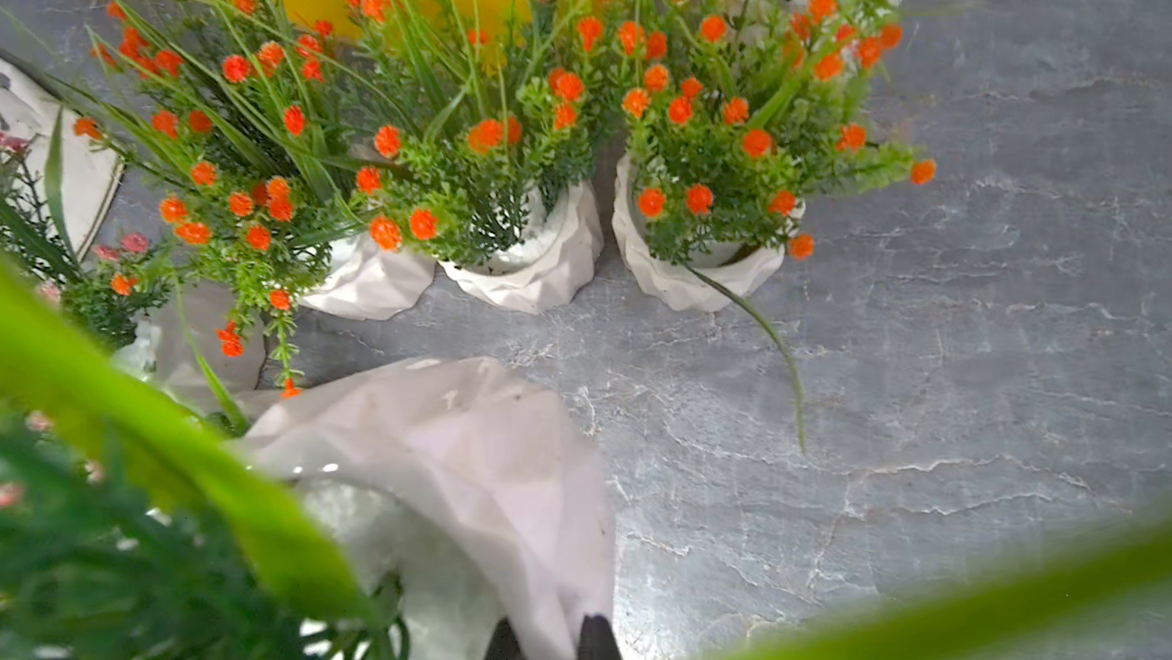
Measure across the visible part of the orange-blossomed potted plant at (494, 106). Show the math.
Actual size ≈ 9.6 cm
Edge pixels: (355, 96), (603, 115)
Size in pixels = √((603 - 355)² + (115 - 96)²) = 249 px
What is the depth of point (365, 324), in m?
0.367
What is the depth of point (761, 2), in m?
0.192
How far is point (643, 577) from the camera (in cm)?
32.0
